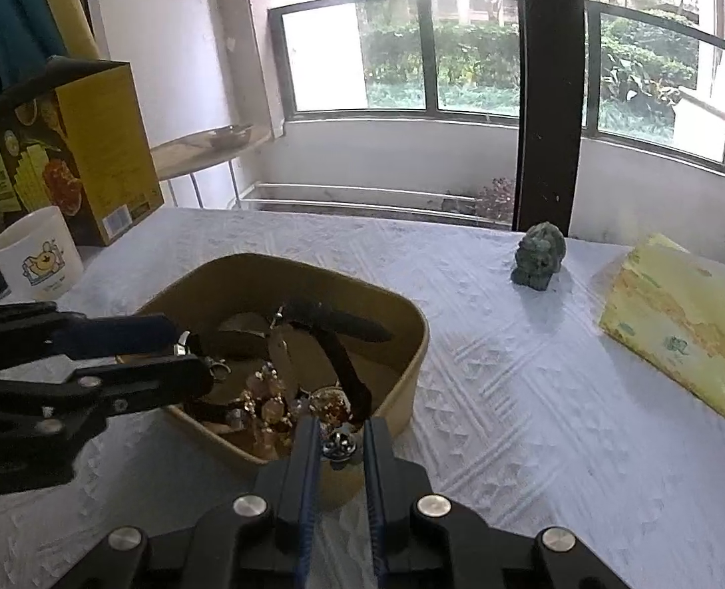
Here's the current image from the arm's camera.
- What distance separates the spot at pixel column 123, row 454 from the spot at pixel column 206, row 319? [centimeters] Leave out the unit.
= 10.7
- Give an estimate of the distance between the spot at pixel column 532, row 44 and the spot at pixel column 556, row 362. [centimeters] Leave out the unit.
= 33.2
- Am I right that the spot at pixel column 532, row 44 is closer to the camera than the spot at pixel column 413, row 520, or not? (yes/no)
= No.
